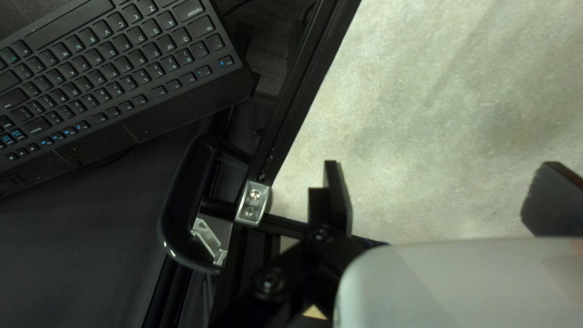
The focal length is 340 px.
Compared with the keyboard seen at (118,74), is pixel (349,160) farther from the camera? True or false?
false

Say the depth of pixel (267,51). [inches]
43.2 in

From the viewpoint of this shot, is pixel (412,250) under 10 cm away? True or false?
true

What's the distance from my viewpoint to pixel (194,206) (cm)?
31.4 cm

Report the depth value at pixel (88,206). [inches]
25.5 in

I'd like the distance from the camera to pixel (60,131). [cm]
42.6 cm

